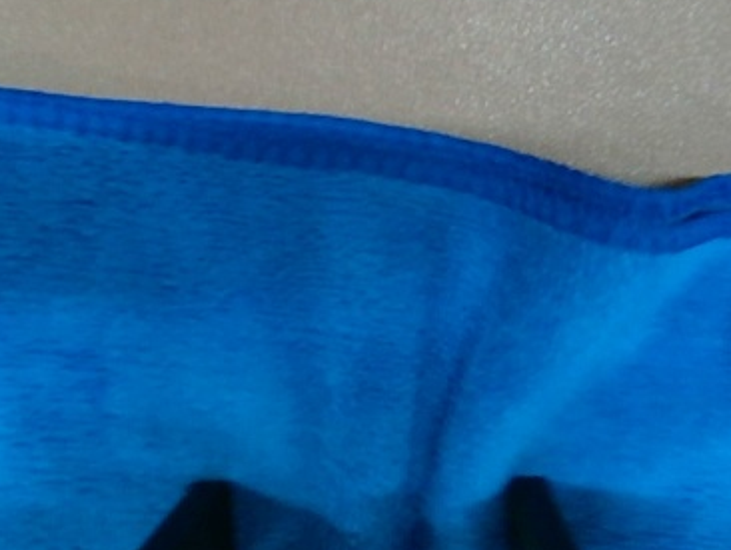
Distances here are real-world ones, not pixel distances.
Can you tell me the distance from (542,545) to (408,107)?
0.079 metres

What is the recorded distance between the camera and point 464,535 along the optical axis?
14.8cm

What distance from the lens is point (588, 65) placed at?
135 millimetres

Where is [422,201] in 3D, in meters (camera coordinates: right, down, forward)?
(0.010, -0.014, 0.140)

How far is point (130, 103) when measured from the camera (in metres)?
0.141

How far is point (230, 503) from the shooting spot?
0.156 m

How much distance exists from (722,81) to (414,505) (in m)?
0.097

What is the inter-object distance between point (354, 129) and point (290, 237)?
0.90 inches

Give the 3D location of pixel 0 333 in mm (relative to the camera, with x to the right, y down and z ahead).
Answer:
(-67, 10, 147)

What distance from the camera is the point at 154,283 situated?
0.146 meters

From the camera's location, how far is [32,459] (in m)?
0.152

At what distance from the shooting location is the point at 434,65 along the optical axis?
0.137 metres

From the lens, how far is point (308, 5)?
137mm

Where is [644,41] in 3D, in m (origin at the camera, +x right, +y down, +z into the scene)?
(0.050, -0.042, 0.134)

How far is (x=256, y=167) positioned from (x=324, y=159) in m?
0.013

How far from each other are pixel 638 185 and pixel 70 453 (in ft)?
0.385

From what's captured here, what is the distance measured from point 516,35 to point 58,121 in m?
0.084

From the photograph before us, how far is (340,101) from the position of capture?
139 millimetres
